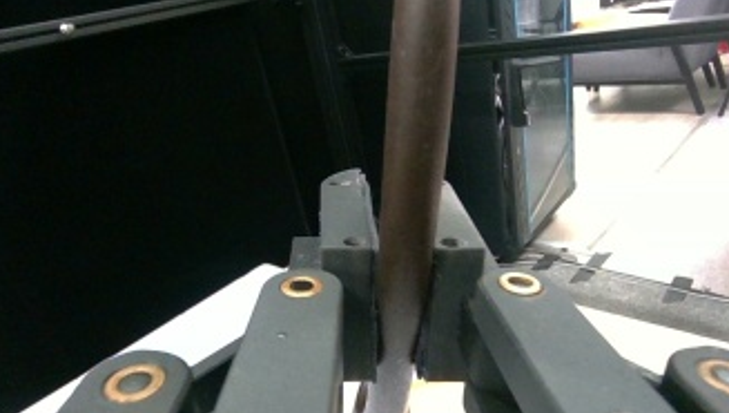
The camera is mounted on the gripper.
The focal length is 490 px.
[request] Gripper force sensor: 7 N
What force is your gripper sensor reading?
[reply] The gripper force sensor reads 7 N.
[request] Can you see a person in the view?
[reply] No, nobody is visible.
[request] Of the two, the point at x=56, y=121 and the point at x=237, y=193, which is closest to the camera?
[reply] The point at x=56, y=121 is closer.
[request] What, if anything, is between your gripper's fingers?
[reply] A long, brown, rod-like object is between the fingers.
[request] whether the point at x=484, y=92 is farther from the viewer than the spot @ x=418, y=123
(Y/N)
[reply] Y
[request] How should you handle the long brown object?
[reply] Grip it firmly and move it slowly.
[request] The point at x=333, y=141 is how far from the camera?
[reply] I'd estimate 1.51 m.
